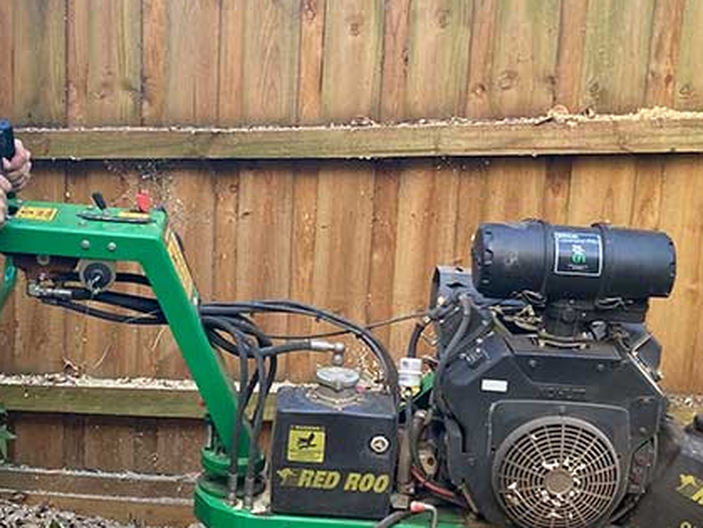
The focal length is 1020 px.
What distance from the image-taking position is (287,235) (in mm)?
3907

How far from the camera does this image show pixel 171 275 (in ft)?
8.42

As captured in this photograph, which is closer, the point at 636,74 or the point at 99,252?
the point at 99,252

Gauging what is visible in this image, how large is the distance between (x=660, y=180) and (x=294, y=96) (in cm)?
136

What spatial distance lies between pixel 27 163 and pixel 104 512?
178cm

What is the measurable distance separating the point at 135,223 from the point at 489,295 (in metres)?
0.92

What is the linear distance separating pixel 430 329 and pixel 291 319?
540 millimetres

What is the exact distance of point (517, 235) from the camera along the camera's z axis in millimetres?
2574

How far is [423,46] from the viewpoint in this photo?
149 inches

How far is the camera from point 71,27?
392 centimetres

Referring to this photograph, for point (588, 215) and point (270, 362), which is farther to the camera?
point (588, 215)

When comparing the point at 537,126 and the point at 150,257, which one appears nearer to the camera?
the point at 150,257

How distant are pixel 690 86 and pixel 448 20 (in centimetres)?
87

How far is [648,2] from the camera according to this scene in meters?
3.69

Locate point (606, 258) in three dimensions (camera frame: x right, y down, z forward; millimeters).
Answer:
(624, -9, 2553)

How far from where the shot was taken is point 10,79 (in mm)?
3959

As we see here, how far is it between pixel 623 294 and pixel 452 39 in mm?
1510

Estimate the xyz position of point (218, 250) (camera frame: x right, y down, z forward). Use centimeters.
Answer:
(-52, -5, 394)

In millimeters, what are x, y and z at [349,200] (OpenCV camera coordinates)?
(-9, -236, 3852)

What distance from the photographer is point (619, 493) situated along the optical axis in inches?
101

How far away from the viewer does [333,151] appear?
377 cm
